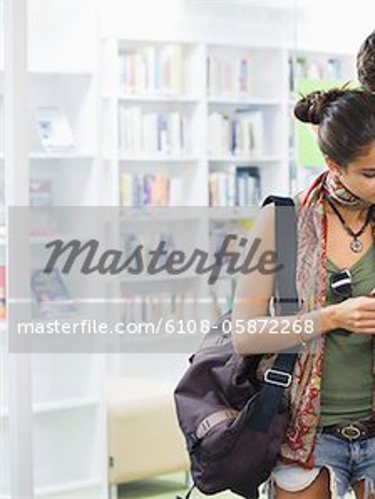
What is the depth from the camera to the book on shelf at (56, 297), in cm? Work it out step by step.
Edge pixels: (54, 269), (54, 318)
Actual span across the view ≈ 21.3 cm
Apparent span = 318 - 269 = 49 px
Focal length ≈ 1970 px
Distance from the camera = focal length · actual span / apparent span = 1970 · 21.3 / 49 = 856.3 cm
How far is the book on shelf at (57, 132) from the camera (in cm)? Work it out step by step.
Edge pixels: (54, 106), (54, 152)
Actual span across the view ≈ 20.1 cm
Apparent span = 152 - 106 = 46 px
Distance from the camera = focal length · actual span / apparent span = 1970 · 20.1 / 46 = 860.8 cm
